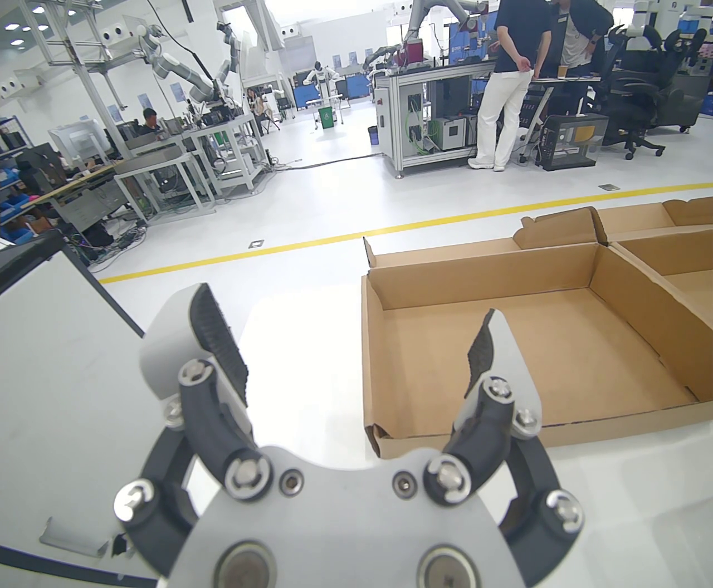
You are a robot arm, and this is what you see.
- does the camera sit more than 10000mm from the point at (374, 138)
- No.
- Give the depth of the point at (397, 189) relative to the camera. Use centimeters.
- 264.2cm.
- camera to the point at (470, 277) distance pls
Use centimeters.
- 37.1cm.
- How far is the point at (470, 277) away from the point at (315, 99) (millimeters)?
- 7193mm.
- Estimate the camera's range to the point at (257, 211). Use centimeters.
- 287.6cm.
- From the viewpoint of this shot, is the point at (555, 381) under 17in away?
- Yes.
